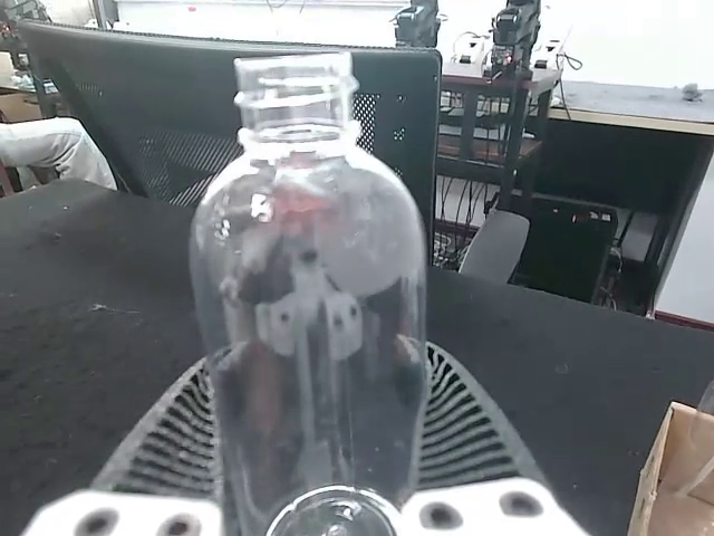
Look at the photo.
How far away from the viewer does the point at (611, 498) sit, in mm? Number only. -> 284
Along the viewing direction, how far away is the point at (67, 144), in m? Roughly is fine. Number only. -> 1.94
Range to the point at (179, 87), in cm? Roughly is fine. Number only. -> 54
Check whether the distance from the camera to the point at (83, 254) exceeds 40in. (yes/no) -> no
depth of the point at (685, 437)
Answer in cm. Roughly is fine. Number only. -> 25
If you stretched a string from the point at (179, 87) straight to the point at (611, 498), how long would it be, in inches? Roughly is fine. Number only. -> 21
